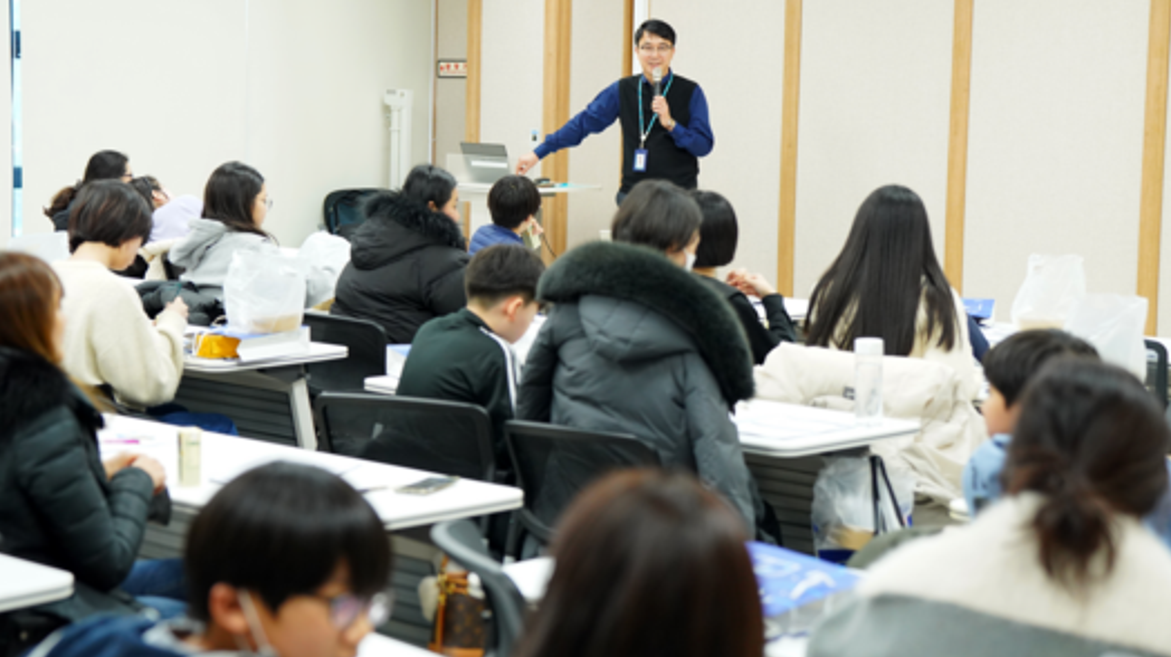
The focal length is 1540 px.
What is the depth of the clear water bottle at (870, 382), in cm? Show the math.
Opposite edges: (869, 337), (869, 417)
Physical size ~ 20.2 cm
Size in pixels = 417 - 337 = 80 px
Depth = focal length * physical size / size in pixels = 1540 * 20.2 / 80 = 388.9 cm
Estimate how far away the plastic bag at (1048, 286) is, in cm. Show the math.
Opposite edges: (1048, 254), (1048, 326)
Physical size ~ 23.3 cm
Size in pixels = 326 - 254 = 72 px
Depth = focal length * physical size / size in pixels = 1540 * 23.3 / 72 = 498.4 cm
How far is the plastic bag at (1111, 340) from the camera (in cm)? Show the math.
Opposite edges: (1142, 297), (1142, 382)
Physical size ~ 23.2 cm
Size in pixels = 382 - 297 = 85 px
Depth = focal length * physical size / size in pixels = 1540 * 23.2 / 85 = 420.3 cm
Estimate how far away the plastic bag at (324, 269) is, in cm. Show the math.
Opposite edges: (323, 230), (323, 303)
Physical size ~ 30.0 cm
Size in pixels = 303 - 230 = 73 px
Depth = focal length * physical size / size in pixels = 1540 * 30.0 / 73 = 632.9 cm
